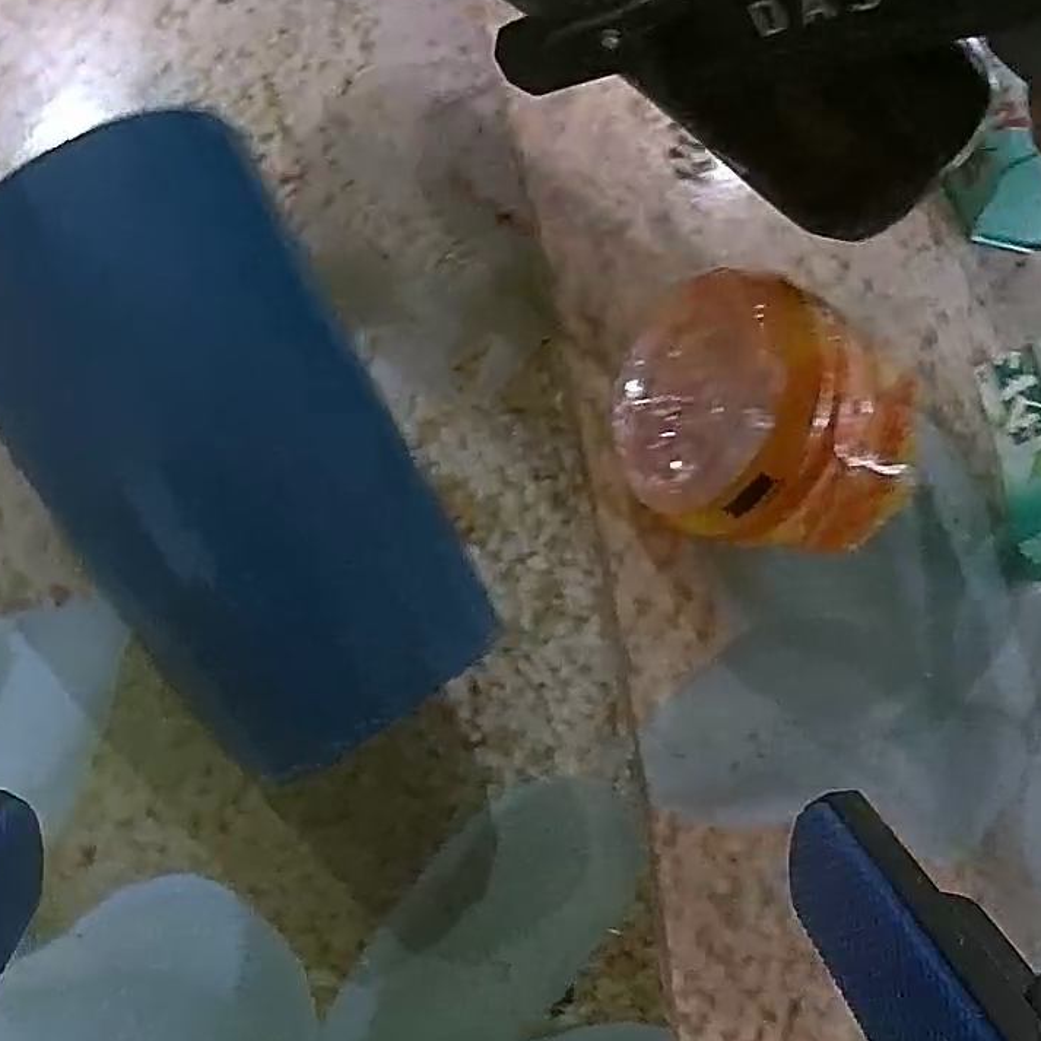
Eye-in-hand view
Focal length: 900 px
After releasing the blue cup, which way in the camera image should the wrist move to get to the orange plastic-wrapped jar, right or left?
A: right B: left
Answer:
A
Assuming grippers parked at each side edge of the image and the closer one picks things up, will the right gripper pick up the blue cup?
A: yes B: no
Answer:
B
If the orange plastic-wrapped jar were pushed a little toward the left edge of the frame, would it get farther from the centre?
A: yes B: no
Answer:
B
